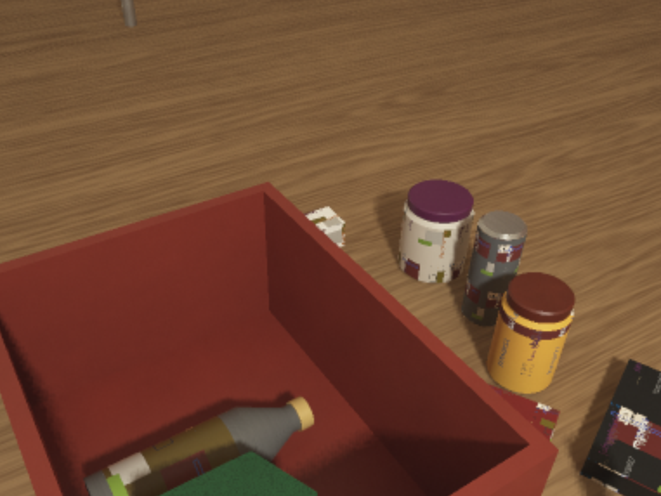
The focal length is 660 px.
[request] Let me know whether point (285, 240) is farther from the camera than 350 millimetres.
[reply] yes
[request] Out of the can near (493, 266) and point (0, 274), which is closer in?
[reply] point (0, 274)
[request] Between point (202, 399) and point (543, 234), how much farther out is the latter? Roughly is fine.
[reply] 253 millimetres
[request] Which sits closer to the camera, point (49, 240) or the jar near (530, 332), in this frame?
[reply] the jar near (530, 332)
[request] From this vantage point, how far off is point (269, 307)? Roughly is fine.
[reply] 784 millimetres
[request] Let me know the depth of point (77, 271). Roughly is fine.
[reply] 615 millimetres
